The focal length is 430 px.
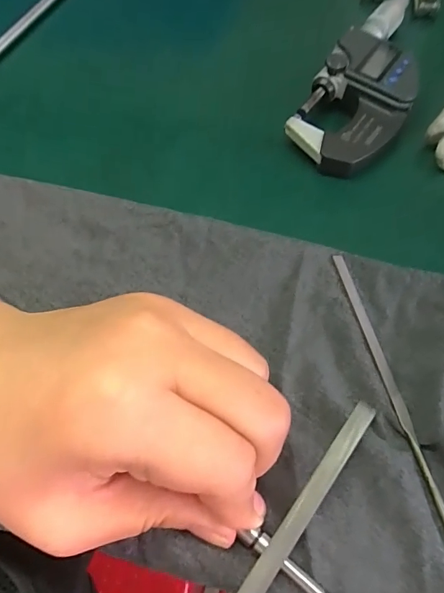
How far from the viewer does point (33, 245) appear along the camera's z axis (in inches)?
8.10

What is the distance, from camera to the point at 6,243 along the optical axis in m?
0.207

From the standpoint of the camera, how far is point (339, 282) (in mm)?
191

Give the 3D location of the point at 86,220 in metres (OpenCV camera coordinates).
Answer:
(-0.066, -0.037, 0.211)

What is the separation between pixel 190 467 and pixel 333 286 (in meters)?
0.110

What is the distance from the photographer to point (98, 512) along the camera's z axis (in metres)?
0.127

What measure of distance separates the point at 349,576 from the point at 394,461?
0.039 meters

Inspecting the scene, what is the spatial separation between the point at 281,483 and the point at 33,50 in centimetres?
57.3

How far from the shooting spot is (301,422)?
0.164 m

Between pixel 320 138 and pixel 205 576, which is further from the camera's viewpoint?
pixel 320 138

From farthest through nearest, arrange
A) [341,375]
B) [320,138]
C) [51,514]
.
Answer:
[320,138] > [341,375] > [51,514]

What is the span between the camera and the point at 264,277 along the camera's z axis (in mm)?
191

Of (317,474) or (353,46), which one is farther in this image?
(353,46)

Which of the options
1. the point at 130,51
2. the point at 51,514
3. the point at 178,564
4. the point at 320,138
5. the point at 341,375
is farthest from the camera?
the point at 130,51

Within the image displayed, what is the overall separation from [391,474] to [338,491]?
0.019 m

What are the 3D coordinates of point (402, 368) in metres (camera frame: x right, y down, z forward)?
(0.072, 0.029, 0.171)

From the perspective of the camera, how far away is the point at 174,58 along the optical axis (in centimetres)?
48.7

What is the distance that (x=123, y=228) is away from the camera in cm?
20.7

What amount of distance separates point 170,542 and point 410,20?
351 millimetres

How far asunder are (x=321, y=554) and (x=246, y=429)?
5.8 centimetres

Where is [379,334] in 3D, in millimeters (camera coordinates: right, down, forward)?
(65, 16, 179)

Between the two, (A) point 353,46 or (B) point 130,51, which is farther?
(B) point 130,51

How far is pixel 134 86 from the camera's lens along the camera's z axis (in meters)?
0.541
